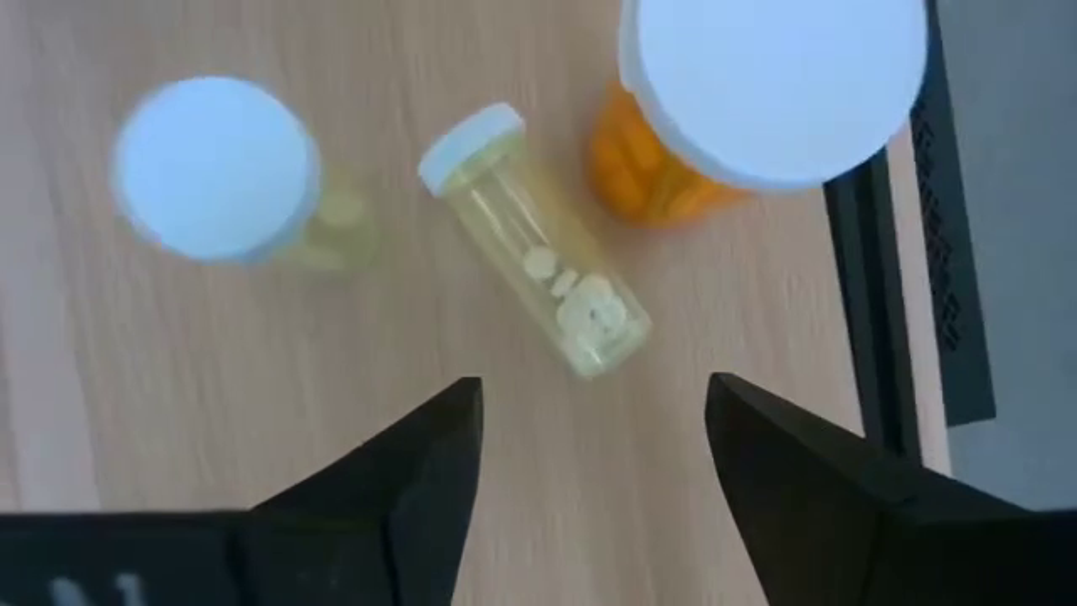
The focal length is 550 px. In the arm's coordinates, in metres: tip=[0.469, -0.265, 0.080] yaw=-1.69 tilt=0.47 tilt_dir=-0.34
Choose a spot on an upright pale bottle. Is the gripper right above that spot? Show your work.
Upright pale bottle: pixel (219, 169)
Going straight down, the gripper lands at: (570, 389)
Gap right in the picture ≈ -0.059 m
Gap up in the picture ≈ 0.034 m
Picture right, in the arm's axes = (cos(yaw), sin(yaw)) = (cos(-1.69), sin(-1.69)) = (-0.119, -0.993)
Picture up, in the arm's axes = (-sin(yaw), cos(yaw)) = (0.993, -0.119)
Move = gap right * picture right + gap up * picture up = -0.059 * (-0.119, -0.993) + 0.034 * (0.993, -0.119) = (0.041, 0.055) m
Target = tip + move = (0.469, -0.265) + (0.041, 0.055) = (0.510, -0.210) m
Length of the move = sqrt(0.041^2 + 0.055^2) = 0.069 m
Lined up (within 0.02 m)? 0.069 >= 0.02, so no
